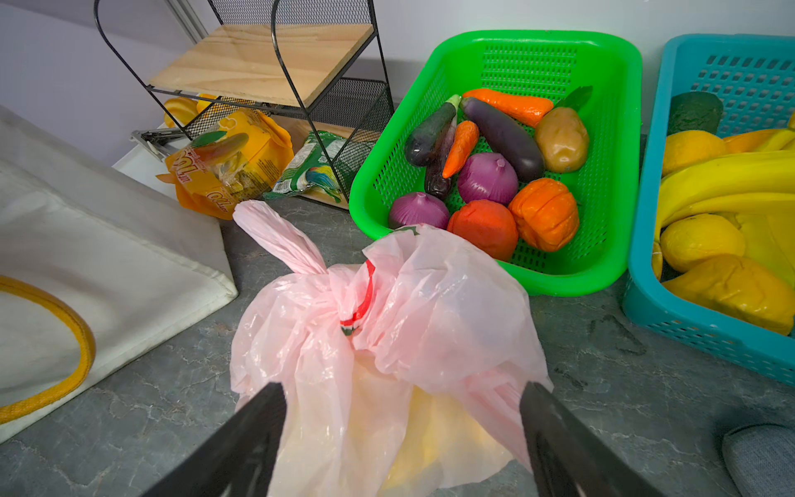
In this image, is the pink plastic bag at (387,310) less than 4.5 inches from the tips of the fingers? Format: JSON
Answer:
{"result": true}
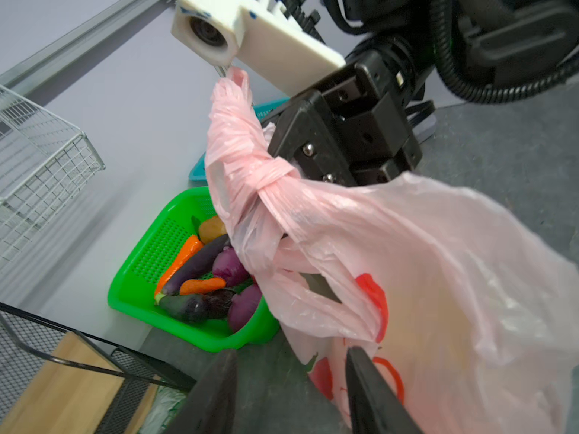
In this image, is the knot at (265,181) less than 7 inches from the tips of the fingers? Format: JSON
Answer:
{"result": true}
